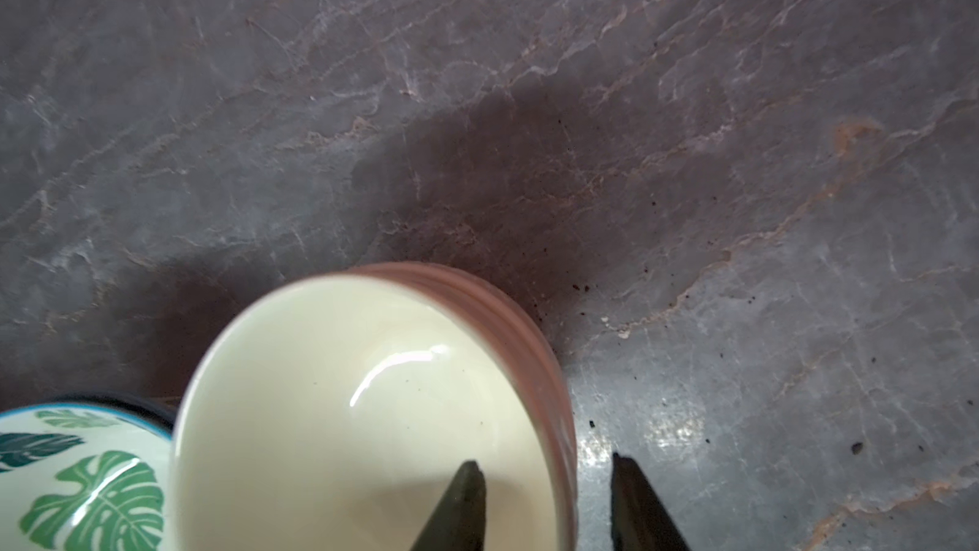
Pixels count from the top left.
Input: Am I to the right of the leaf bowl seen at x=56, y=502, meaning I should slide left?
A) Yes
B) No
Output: A) Yes
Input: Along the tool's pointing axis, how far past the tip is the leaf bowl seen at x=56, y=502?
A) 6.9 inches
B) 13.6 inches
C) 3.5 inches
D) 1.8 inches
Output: D) 1.8 inches
